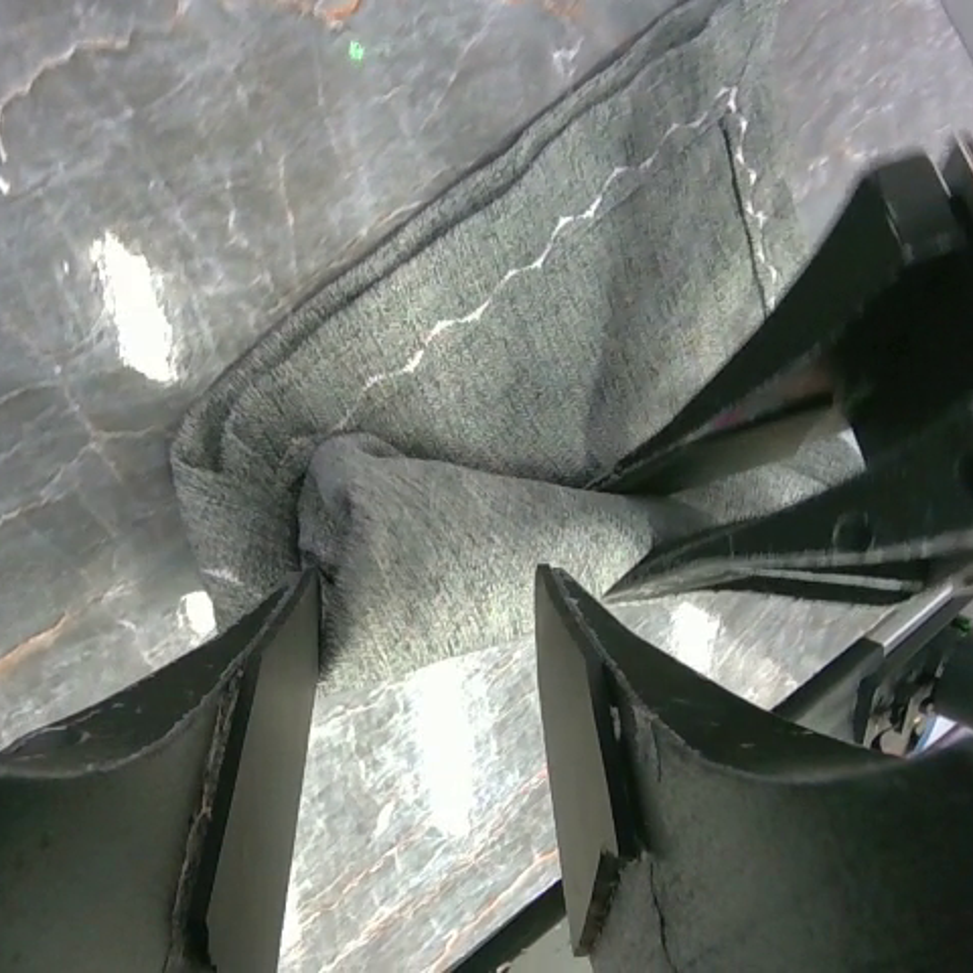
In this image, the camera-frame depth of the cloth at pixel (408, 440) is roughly 193 millimeters.
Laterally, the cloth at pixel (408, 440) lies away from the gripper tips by 5 millimeters to the left.
